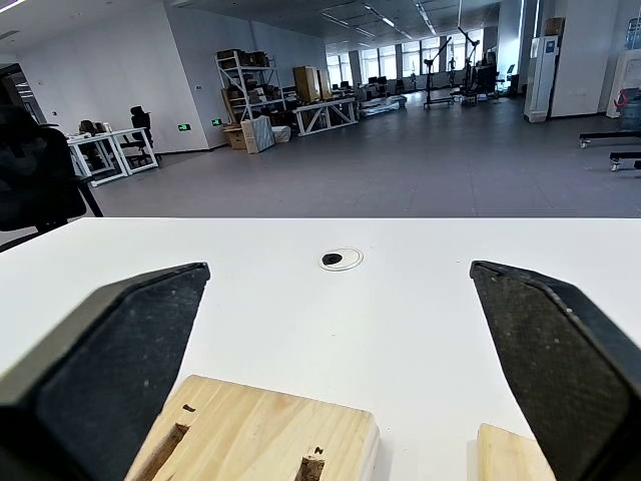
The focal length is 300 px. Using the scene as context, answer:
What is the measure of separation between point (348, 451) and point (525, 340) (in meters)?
0.119

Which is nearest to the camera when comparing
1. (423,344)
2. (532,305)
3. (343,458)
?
(532,305)

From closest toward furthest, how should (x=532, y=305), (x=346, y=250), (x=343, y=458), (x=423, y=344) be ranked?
(x=532, y=305), (x=343, y=458), (x=423, y=344), (x=346, y=250)

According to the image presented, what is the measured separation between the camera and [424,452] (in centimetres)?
17.8

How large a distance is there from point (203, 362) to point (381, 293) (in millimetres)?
177

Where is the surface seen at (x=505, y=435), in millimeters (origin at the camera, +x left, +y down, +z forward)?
(-92, 97, 163)

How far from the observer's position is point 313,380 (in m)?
0.232

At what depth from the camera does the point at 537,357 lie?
2.61 inches

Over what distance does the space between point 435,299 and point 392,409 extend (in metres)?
0.122

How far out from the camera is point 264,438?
165mm

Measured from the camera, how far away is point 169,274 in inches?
3.10

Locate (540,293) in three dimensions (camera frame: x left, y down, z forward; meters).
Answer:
(-0.045, 0.008, 0.066)

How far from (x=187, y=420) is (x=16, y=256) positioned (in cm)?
64.6

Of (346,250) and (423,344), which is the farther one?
(346,250)

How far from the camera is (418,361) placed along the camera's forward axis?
9.20 inches

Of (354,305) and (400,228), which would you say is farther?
(400,228)

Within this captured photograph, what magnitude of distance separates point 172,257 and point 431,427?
16.47 inches

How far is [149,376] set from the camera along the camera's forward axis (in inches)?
2.65

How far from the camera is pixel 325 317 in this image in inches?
11.56

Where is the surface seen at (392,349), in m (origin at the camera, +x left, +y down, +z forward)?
(-0.048, 0.077, 0.247)

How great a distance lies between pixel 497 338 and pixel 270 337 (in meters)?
0.228

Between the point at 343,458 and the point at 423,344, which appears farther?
the point at 423,344

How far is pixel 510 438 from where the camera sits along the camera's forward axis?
161 mm
